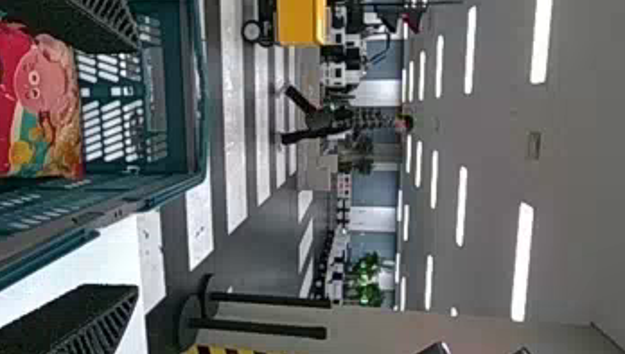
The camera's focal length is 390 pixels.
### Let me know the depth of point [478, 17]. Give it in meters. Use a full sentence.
From the viewpoint of this photo, point [478, 17] is 5.631 meters away.

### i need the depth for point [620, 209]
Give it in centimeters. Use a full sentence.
Along the camera's viewing axis, point [620, 209] is 259.6 centimeters out.

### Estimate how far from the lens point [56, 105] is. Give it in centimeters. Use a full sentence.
Point [56, 105] appears at a camera distance of 31.4 centimeters.

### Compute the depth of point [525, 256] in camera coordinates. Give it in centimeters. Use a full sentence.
In camera coordinates, point [525, 256] has a depth of 390.5 centimeters.

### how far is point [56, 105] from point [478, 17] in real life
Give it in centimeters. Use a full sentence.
The actual distance between point [478, 17] and point [56, 105] is close to 631.1 centimeters.

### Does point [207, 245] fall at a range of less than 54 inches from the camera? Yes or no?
no

